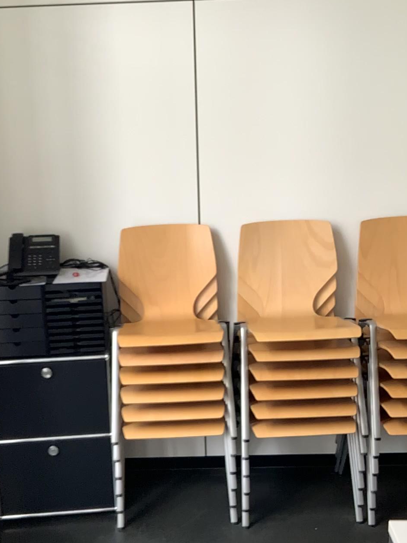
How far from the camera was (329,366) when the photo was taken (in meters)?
2.74

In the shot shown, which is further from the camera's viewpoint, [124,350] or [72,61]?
[72,61]

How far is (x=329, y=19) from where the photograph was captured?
2.97 m

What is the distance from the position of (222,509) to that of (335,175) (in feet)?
5.08

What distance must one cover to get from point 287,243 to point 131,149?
31.4 inches

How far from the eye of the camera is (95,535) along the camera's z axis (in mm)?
2802

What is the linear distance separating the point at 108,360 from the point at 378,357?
109 centimetres

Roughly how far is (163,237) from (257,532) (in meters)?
1.31

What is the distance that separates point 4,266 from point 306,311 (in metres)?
1.35

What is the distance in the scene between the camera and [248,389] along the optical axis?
269 cm

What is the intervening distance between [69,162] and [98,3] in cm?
67

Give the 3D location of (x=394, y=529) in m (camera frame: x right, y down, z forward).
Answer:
(0.42, 0.57, 1.53)

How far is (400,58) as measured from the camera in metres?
3.01

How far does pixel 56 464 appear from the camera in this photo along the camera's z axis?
9.51ft

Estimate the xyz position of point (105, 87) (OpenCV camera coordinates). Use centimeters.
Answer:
(-42, -79, 301)

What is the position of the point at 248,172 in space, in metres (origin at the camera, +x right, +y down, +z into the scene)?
(0.20, -0.44, 3.09)

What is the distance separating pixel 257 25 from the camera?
2.97 m

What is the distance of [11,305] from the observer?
284 centimetres

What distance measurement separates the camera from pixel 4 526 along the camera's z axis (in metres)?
2.88
